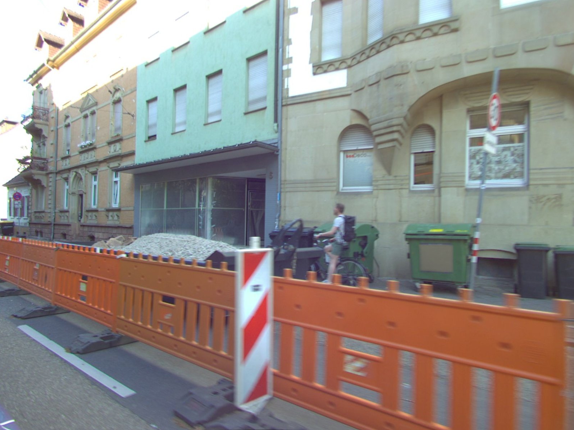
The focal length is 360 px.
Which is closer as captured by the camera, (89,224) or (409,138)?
(409,138)

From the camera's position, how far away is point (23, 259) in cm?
678

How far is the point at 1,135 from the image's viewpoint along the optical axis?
130 feet

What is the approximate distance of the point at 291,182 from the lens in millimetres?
10787

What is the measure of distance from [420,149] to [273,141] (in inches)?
167

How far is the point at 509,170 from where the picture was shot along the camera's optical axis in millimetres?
8552

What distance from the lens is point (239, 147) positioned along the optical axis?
39.7 feet

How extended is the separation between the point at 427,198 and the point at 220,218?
7.29 meters

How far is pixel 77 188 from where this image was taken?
21.9 meters

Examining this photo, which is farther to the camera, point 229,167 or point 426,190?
point 229,167

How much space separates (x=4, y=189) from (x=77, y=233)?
58.9 ft

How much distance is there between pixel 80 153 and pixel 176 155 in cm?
1075

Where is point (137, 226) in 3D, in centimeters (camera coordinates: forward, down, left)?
(1638, 53, 698)

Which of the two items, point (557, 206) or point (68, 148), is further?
point (68, 148)

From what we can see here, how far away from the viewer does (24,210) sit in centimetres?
2932

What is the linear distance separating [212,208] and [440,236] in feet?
27.1

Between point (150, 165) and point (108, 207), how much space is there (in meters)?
6.07

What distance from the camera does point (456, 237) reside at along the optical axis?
7.34 meters

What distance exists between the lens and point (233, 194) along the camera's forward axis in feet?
44.2

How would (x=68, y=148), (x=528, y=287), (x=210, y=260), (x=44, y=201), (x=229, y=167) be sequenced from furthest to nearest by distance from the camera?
1. (x=44, y=201)
2. (x=68, y=148)
3. (x=229, y=167)
4. (x=528, y=287)
5. (x=210, y=260)

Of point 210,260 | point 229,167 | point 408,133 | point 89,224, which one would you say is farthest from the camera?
point 89,224

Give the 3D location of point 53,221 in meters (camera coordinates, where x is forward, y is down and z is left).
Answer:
(23.88, 0.45, 16.21)

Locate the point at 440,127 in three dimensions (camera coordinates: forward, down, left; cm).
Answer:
(901, -207, -372)
